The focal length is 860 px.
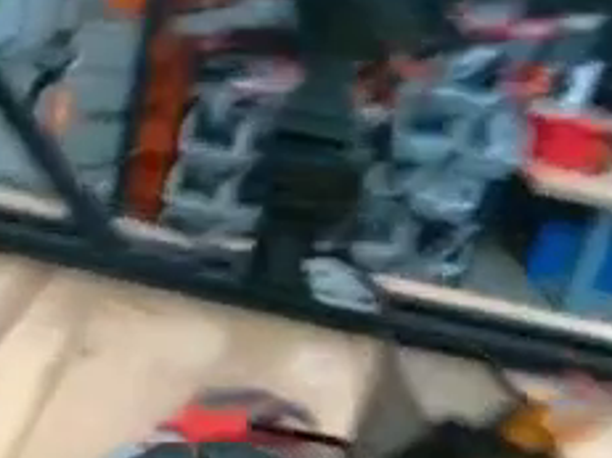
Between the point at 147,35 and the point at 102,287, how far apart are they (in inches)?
75.60

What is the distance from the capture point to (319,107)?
2.165 feet

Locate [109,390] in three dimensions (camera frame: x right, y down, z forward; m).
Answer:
(-0.115, 0.095, 0.492)

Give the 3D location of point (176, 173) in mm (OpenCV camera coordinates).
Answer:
(-351, -148, 2298)

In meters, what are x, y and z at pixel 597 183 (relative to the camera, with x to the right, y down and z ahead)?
(0.675, -0.097, 2.300)

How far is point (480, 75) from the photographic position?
2.175 meters

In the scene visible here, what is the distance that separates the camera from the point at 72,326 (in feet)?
1.844

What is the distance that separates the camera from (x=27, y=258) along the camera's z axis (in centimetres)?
66.4

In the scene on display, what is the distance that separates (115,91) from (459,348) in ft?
6.565

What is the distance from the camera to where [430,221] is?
2.302m

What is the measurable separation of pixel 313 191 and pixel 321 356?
0.425 ft

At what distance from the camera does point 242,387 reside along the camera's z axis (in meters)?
0.519

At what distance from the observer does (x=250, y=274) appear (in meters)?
0.701

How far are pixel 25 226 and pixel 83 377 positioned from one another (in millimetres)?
234

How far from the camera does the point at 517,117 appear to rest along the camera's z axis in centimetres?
220.5

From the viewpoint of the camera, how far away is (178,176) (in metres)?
2.286
